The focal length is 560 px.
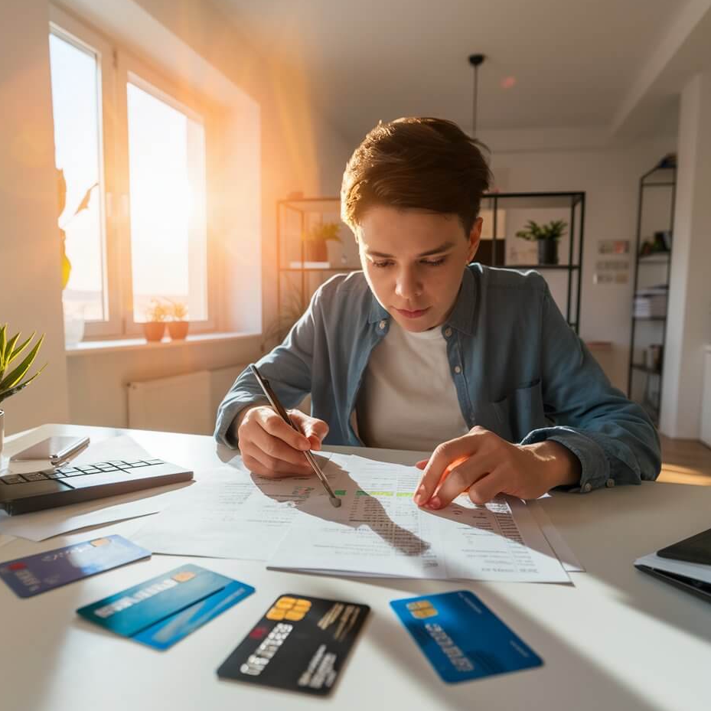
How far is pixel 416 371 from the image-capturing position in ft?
4.04

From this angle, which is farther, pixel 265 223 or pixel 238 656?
pixel 265 223

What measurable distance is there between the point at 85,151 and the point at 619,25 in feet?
9.64

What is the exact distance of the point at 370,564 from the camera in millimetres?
524

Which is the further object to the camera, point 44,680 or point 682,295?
point 682,295

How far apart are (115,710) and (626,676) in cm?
33

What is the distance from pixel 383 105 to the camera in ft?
14.8

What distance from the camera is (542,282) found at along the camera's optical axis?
121 centimetres

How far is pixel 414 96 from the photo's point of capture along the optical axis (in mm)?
4312

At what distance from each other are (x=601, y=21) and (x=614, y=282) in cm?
268

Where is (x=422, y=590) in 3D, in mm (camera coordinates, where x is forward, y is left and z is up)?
(482, -58, -205)

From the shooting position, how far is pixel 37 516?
2.16 feet

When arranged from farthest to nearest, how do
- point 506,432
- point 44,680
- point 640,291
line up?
point 640,291 > point 506,432 > point 44,680

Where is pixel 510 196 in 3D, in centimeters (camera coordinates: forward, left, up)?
(318, -88, 91)

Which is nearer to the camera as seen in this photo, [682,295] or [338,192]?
[682,295]

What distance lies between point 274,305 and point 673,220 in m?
2.97

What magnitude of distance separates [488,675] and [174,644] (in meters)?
0.22

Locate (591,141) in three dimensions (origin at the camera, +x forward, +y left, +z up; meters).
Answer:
(5.19, -2.20, 1.99)

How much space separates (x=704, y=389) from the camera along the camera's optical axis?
3.83 meters

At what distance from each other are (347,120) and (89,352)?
3630 millimetres

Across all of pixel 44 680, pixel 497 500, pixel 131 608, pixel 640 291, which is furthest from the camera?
pixel 640 291

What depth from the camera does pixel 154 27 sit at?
2.45 metres

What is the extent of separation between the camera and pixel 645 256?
4924 mm
